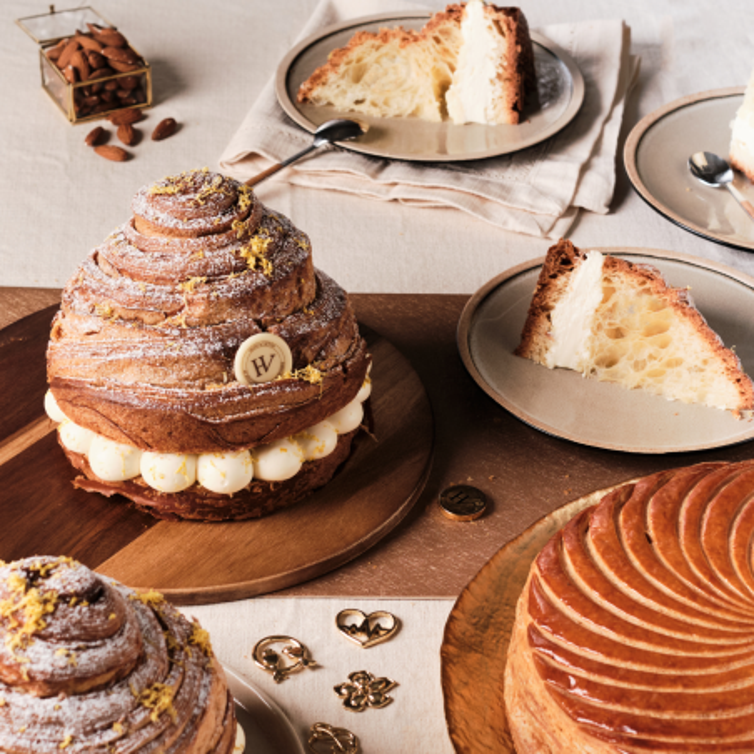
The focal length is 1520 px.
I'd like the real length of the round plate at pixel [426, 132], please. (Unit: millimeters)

205 millimeters

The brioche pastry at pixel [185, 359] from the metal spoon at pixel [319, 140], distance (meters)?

0.343 meters

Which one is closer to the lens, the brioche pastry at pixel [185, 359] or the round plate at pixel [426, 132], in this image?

the brioche pastry

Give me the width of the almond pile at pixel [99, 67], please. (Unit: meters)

0.060 meters

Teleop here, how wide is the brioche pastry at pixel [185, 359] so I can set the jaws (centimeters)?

16.6 centimeters

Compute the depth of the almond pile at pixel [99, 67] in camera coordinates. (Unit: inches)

41.9 inches

